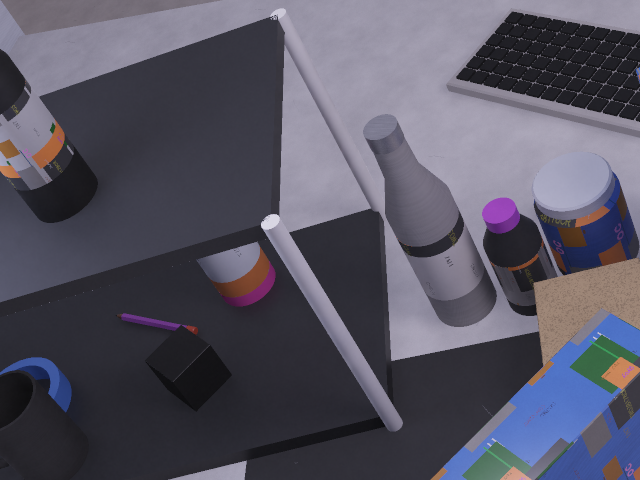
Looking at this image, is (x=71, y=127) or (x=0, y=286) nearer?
(x=0, y=286)

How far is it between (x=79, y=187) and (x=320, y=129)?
0.462 metres

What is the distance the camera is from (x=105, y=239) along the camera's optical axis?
1018 mm

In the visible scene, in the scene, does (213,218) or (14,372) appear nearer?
(213,218)

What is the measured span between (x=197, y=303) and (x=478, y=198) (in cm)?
30.7

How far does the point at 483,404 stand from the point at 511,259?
0.422 feet

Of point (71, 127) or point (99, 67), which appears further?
point (99, 67)

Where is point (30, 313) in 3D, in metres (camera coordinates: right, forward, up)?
(-0.321, 1.414, -0.081)

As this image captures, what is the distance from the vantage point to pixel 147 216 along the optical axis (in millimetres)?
1016

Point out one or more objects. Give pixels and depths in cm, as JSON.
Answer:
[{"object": "cube", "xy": [188, 367], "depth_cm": 118.9}]

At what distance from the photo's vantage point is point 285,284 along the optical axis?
1.285 m

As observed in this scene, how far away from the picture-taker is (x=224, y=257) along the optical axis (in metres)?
1.238

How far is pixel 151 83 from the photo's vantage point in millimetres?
1145

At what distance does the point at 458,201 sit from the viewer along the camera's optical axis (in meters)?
1.291

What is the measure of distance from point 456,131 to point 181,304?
0.345m

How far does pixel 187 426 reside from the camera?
1.207m

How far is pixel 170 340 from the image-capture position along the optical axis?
1221 mm

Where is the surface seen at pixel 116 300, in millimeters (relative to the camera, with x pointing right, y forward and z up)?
(-219, 1371, -65)
